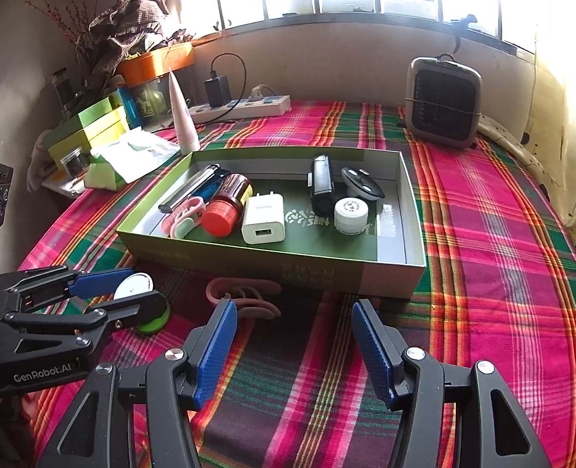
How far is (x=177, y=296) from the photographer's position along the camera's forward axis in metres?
0.18

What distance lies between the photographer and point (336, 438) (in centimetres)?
9.8

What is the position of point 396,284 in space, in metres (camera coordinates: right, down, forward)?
(0.067, 0.031, 0.145)

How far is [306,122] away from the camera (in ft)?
1.36

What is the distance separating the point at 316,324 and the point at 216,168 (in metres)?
0.19

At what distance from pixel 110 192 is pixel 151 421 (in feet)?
1.31

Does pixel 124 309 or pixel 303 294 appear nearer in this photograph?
pixel 124 309

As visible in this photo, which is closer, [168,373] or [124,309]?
[168,373]

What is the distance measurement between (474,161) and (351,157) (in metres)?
0.21

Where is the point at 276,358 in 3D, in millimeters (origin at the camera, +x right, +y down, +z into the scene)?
(-7, 74, 138)

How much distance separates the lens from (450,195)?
228mm

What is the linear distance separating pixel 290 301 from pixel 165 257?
0.356 feet

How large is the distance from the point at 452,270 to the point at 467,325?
48 mm

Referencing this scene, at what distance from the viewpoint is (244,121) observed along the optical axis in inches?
17.72

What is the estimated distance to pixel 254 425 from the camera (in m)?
0.11

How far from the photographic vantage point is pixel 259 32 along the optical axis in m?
0.49

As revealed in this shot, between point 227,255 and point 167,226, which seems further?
point 167,226

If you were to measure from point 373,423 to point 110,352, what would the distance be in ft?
0.61

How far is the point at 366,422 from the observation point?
0.335ft

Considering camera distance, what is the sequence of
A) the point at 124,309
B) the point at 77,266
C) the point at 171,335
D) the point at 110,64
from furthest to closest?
the point at 110,64, the point at 77,266, the point at 171,335, the point at 124,309

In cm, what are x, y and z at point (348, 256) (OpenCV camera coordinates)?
(4.5, 1.7, 18.6)

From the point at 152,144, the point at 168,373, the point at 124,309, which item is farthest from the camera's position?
the point at 152,144

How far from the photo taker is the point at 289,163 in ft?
0.87
